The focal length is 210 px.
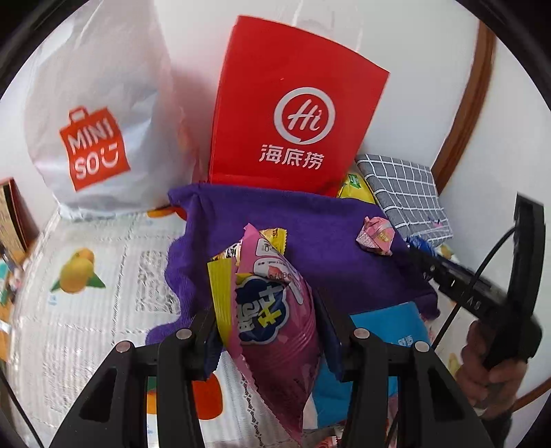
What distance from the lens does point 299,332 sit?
0.282 feet

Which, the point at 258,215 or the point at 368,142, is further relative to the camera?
the point at 368,142

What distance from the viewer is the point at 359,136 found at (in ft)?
0.922

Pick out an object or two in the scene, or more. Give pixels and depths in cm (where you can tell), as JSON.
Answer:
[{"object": "white Miniso bag", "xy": [92, 114]}, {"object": "pink snack packet", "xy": [275, 310], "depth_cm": 8.7}]

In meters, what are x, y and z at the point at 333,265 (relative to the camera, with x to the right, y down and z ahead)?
(0.084, 0.035, 0.281)

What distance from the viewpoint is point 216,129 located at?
233mm

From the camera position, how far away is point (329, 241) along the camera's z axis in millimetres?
312

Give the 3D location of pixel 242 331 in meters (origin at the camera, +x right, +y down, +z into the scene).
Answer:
(-0.012, 0.039, 0.082)

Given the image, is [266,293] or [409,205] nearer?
[266,293]

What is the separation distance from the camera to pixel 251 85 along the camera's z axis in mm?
199

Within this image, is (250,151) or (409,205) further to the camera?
(409,205)

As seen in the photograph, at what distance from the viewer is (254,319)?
0.085 m

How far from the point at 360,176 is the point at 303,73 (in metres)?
0.264

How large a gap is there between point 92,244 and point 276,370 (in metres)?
0.269

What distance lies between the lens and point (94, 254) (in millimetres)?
194

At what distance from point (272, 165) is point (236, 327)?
0.255m

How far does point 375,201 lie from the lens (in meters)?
0.381

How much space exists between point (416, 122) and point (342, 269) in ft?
1.517
